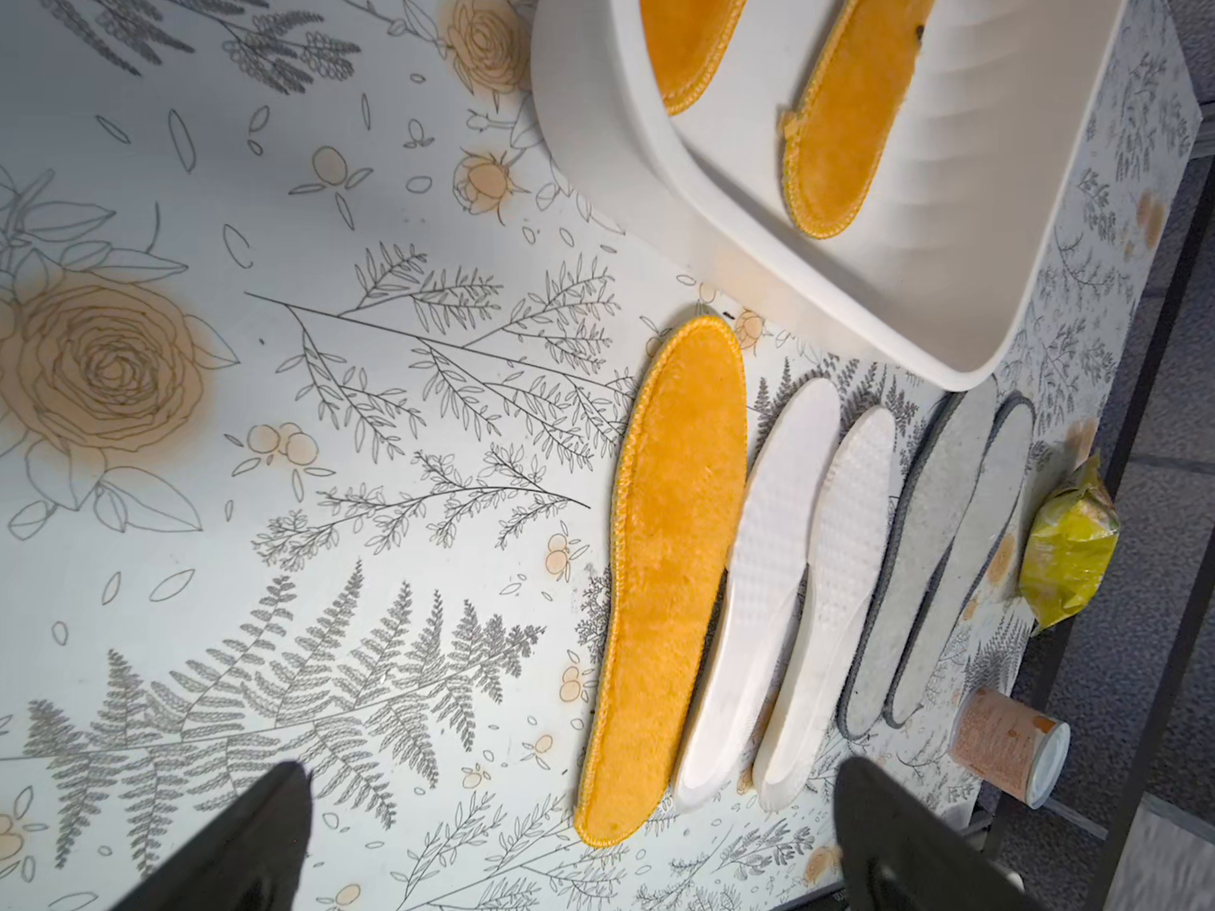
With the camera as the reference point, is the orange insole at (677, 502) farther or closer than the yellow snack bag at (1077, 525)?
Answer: closer
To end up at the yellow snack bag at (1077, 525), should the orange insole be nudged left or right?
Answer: right
